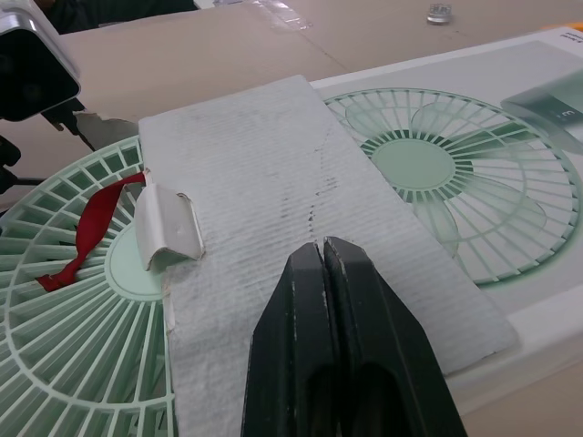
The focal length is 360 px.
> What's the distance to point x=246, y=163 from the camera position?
0.135 m.
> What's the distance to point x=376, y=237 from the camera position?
0.109 m.
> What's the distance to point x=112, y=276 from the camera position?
0.117 m.
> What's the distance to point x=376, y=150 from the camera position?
0.142 m.
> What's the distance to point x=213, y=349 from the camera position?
0.091 m.
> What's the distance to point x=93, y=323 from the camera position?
0.108 m.
